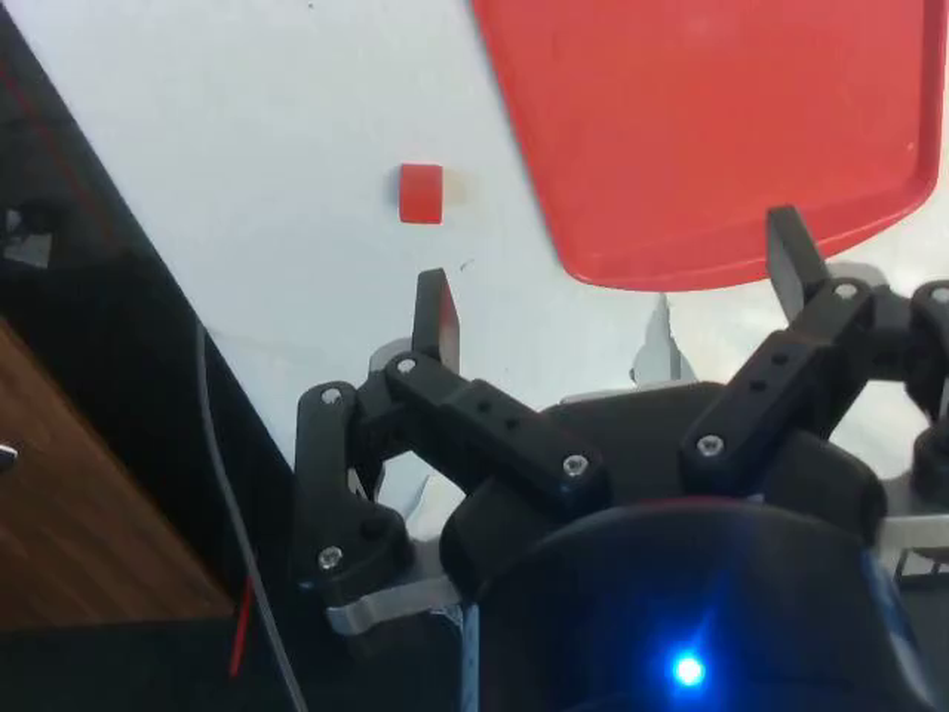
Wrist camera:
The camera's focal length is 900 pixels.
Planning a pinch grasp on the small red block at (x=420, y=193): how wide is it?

Just about 2.9 cm.

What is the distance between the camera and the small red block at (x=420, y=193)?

It's 60.3 cm away.

